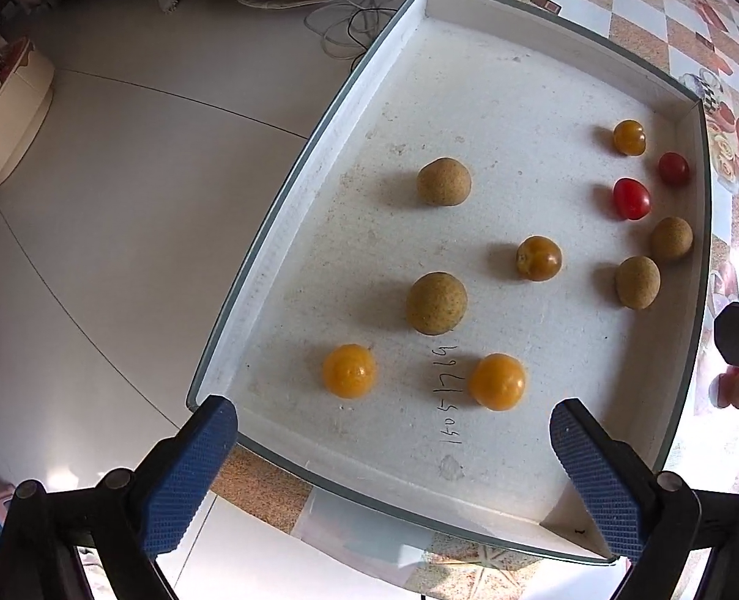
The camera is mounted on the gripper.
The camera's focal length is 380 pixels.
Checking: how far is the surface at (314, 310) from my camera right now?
~7.2 inches

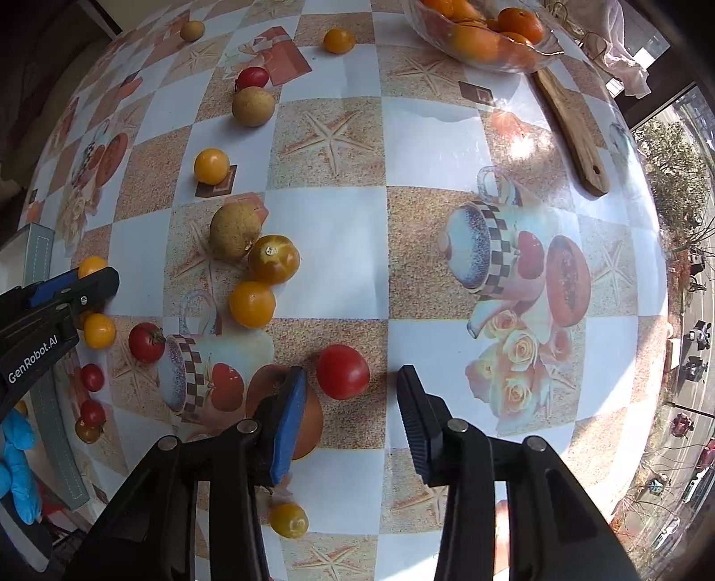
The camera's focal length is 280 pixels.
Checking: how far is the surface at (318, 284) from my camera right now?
~5.1 inches

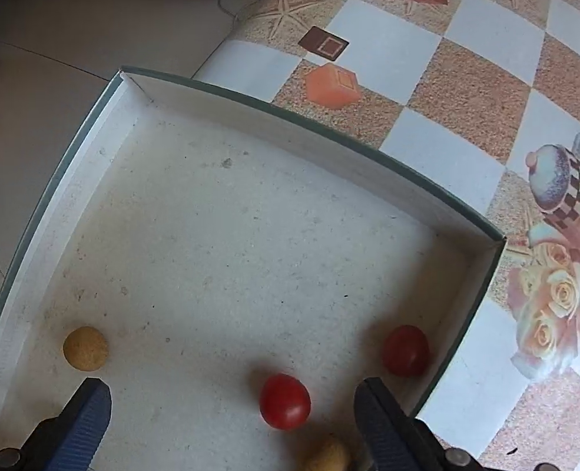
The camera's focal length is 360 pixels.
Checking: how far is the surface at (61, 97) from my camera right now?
~42.2 inches

